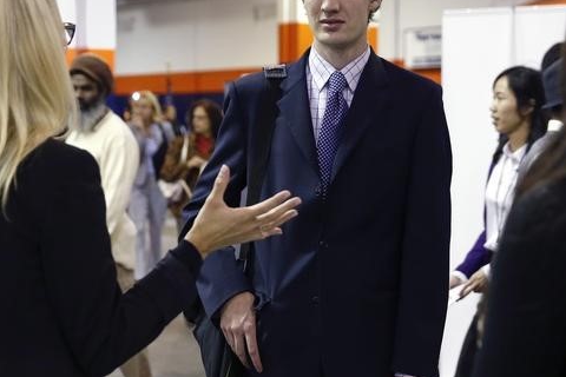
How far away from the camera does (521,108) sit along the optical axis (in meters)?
3.61

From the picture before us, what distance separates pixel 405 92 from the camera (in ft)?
7.14

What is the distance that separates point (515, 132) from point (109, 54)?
8.68 meters

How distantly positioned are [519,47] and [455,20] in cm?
35

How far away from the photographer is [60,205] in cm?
154

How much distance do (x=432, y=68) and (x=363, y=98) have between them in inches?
549

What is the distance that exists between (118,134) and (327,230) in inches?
93.8

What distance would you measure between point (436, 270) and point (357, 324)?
0.63ft

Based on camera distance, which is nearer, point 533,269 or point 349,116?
point 533,269

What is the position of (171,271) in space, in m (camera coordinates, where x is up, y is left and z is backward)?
(-0.13, 0.18, -1.70)

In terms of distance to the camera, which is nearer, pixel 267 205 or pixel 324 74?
pixel 267 205

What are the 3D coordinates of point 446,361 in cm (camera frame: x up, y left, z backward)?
(-87, -83, -530)

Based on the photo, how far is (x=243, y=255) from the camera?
7.26 feet

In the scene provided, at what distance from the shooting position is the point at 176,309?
1.67 meters

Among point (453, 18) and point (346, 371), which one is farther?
point (453, 18)

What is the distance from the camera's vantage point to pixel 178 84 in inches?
845

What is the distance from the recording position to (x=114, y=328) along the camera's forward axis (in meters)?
1.60

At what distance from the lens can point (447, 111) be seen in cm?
523

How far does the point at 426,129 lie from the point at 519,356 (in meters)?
1.08

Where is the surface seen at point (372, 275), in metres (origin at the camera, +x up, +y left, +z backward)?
(-0.17, -0.18, -2.11)

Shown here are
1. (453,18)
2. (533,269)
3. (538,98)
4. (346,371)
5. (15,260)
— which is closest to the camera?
(533,269)

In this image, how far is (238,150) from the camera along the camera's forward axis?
222 cm

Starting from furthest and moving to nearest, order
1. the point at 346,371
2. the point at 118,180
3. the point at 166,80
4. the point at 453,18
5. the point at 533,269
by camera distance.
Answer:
1. the point at 166,80
2. the point at 453,18
3. the point at 118,180
4. the point at 346,371
5. the point at 533,269
